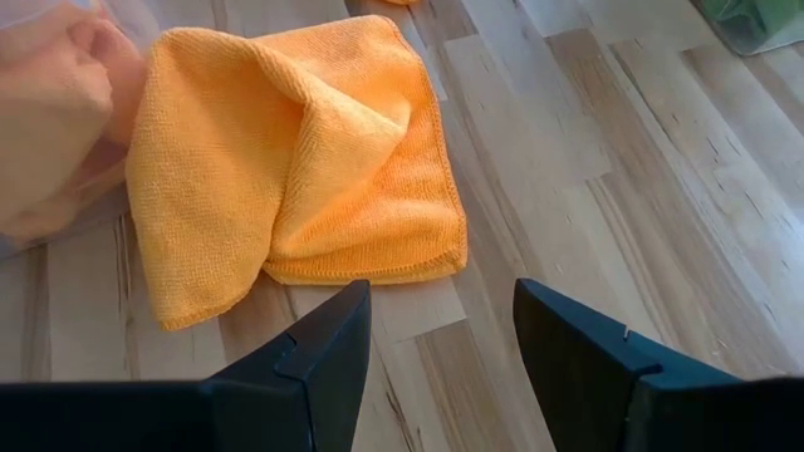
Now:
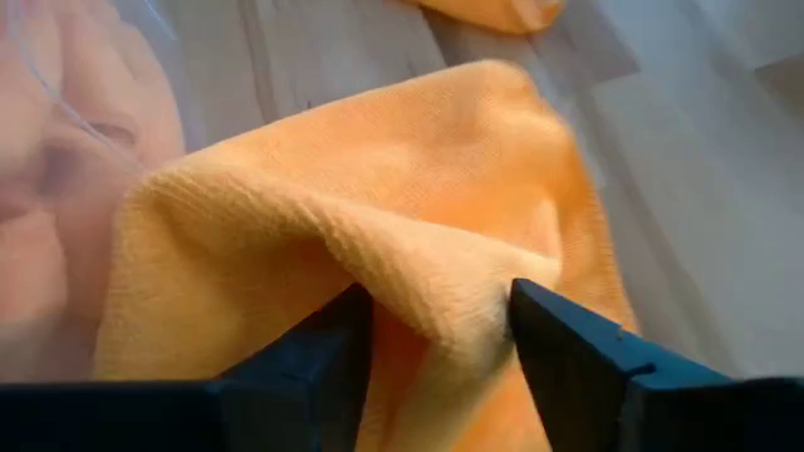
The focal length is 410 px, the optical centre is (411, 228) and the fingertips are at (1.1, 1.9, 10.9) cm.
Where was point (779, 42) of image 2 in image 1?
[561, 22]
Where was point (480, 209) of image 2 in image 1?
[357, 95]
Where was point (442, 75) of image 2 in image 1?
[343, 22]
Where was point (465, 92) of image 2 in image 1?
[355, 31]
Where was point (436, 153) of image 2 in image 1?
[334, 63]
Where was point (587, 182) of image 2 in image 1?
[431, 94]
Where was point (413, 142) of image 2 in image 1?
[321, 57]
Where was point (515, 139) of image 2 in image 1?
[382, 59]
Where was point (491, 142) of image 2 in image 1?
[367, 59]
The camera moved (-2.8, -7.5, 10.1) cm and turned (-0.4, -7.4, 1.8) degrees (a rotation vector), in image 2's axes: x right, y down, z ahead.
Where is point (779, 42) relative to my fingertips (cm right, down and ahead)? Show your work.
Match in image 1: (561, 22)
Lens distortion: small
Without the rotation = (561, 22) rotated by (0.4, 7.4, -1.8) degrees = (618, 1)
Disparity in x = 618 - 779 = -161 px
Pixels from centre = 618 - 411 = 207 px
Depth = (focal length * move right - pixels from centre * move ahead) / disparity = (410 * (-2.8) - 207 * 10.1) / (-161) = (-1148 - 2090.7) / (-161) = -3238.7 / (-161) = 20.1 cm
Right of the camera ≈ 18.2 cm
Down from the camera ≈ -9.2 cm
Offset = (right, down, depth) - fingertips = (18.2, -9.2, 20.1) - (1.1, 1.9, 10.9) = (17.1, -11.1, 9.2) cm
Between the fingers? no
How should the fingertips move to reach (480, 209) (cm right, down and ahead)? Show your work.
Match in image 1: (357, 95)
Lens distortion: small
Without the rotation = (357, 95) rotated by (0.4, 7.4, -1.8) degrees = (406, 94)
Disparity in y = 94 - 209 = -115 px
Pixels from centre = 94 - 228 = -134 px
Depth = (focal length * move down - pixels from centre * move ahead) / disparity = (410 * (-7.5) - (-134) * 10.1) / (-115) = (-3075 - (-1353.4)) / (-115) = -1721.6 / (-115) = 15.0 cm
Right of the camera = (x - centre x) * depth / focal length = (480 - 411) * 15.0 / 410 = 2.5 cm
Down from the camera = (y - centre y) * depth / focal length = (209 - 228) * 15.0 / 410 = -0.7 cm
Offset = (right, down, depth) - fingertips = (2.5, -0.7, 15.0) - (1.1, 1.9, 10.9) = (1.4, -2.6, 4.1) cm
Between the fingers? no
